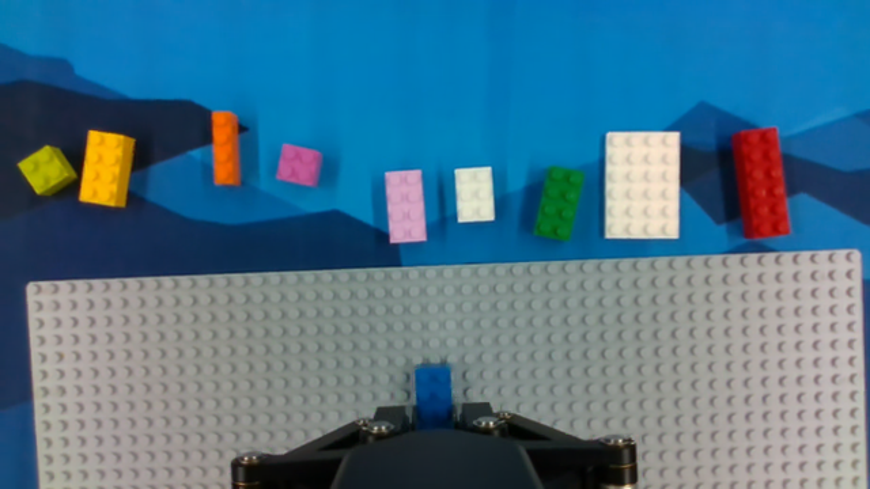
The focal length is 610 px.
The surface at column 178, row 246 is 0 millimeters above the table.
